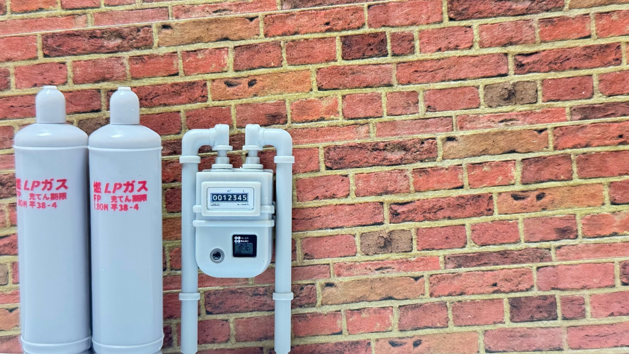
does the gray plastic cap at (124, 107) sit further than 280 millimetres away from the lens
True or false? False
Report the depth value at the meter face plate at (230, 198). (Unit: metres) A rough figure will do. 0.20 metres
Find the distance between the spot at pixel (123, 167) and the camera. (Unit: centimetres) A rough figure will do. 20 centimetres
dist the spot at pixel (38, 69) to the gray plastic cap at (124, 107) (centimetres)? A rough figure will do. 4 centimetres
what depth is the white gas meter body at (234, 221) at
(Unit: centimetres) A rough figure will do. 20 centimetres
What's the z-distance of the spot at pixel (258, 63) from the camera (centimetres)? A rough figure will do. 22 centimetres
